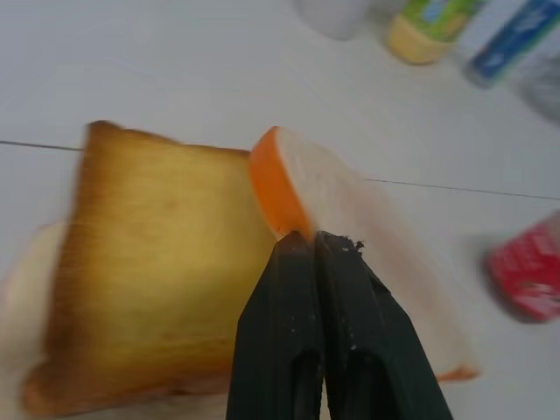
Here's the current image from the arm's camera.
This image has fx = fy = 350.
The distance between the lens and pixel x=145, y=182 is 14.3 centimetres.
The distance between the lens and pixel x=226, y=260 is 13.5 centimetres.
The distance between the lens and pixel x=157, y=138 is 16.2 centimetres.
